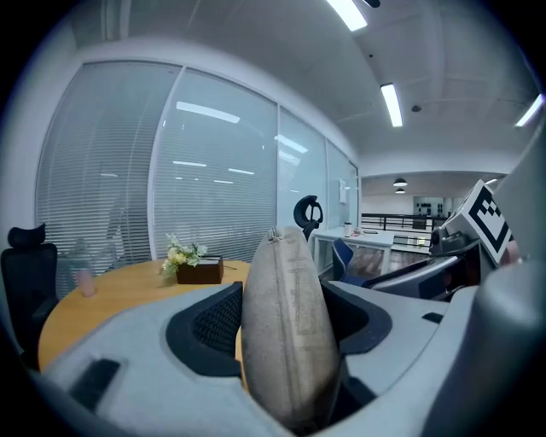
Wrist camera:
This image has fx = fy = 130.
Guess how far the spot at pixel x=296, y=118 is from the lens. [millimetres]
1499
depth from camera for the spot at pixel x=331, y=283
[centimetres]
8.1
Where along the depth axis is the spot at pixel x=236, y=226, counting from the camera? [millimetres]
1070
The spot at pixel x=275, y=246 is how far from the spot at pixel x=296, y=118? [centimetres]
201.4
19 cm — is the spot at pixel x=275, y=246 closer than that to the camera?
Yes.
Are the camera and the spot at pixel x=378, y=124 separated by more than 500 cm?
No.
